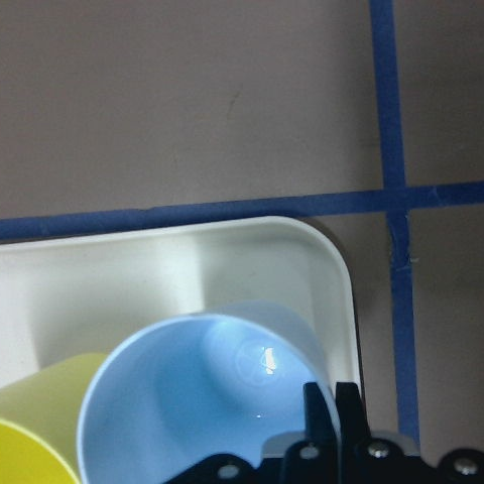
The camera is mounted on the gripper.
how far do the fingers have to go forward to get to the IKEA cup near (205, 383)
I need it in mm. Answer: Something like 51 millimetres.
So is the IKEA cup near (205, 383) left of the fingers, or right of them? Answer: Going by the photo, left.
